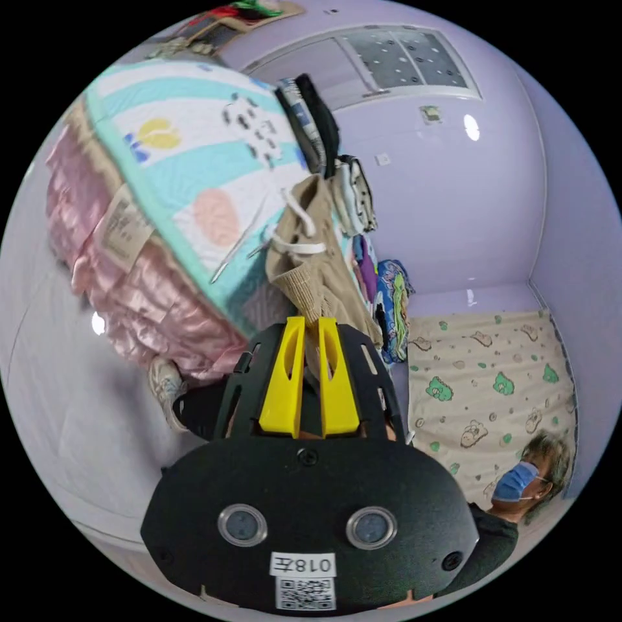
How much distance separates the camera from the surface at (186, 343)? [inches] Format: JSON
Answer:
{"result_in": 13.0}
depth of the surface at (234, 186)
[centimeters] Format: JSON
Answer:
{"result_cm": 21.5}
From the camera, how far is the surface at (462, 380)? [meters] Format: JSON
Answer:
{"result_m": 1.375}
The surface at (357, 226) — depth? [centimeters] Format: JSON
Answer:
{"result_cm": 78.2}
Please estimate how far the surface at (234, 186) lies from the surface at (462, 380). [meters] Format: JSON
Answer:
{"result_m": 2.142}
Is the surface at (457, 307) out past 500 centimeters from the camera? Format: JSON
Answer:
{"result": false}
